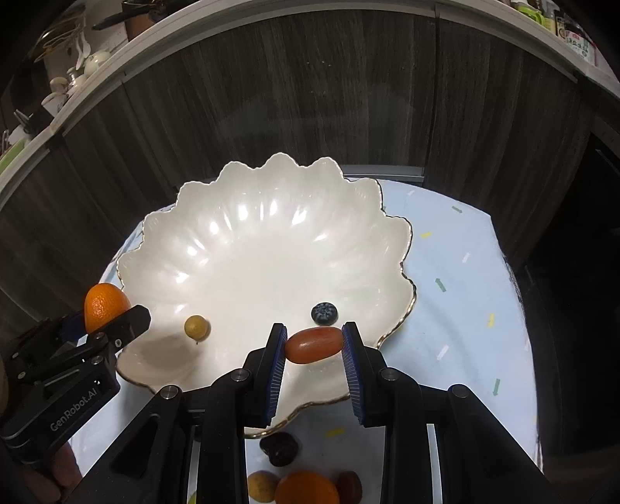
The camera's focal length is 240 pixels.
Between the white scalloped bowl seen at (271, 248) and the light blue patterned tablecloth seen at (457, 279), the more distant from the lens is the white scalloped bowl.
Between the oblong reddish-orange fruit seen at (314, 344) and pixel (417, 336), the more distant from the lens is pixel (417, 336).
Between pixel (435, 109) and the dark cherry-like fruit seen at (279, 449), the more distant from the lens is pixel (435, 109).
